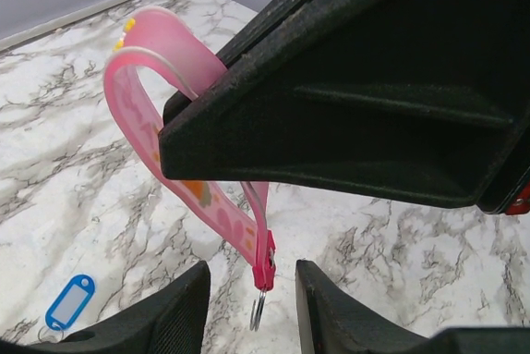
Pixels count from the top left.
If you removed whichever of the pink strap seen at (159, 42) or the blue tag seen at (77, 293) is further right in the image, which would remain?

The blue tag

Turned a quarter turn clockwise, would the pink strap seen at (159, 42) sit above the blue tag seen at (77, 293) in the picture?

No

